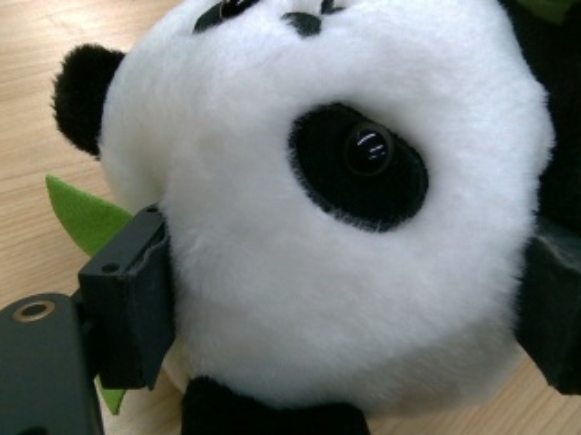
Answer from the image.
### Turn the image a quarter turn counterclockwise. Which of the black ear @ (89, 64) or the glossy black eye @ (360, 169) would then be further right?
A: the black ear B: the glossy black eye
B

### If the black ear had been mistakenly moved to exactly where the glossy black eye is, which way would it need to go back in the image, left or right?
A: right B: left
B

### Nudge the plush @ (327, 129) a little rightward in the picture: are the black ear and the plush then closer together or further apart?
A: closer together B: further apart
B

